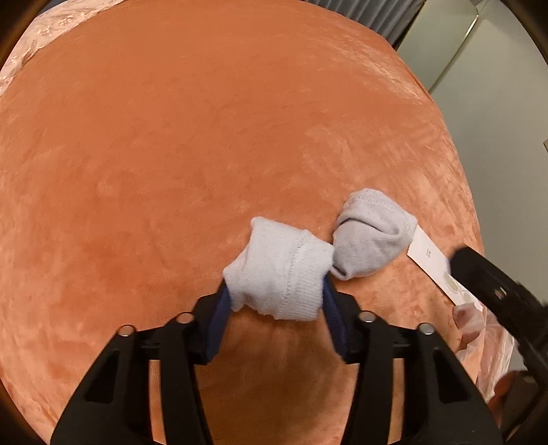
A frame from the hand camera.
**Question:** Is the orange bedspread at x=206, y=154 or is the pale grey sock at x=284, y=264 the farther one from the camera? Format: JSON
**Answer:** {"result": "orange bedspread"}

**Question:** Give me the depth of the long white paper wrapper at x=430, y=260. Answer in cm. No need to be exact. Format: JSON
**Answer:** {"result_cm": 18}

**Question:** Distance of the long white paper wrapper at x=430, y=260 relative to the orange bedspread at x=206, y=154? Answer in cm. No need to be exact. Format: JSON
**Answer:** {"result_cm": 25}

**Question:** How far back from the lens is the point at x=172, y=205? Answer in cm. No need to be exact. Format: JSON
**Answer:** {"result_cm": 14}

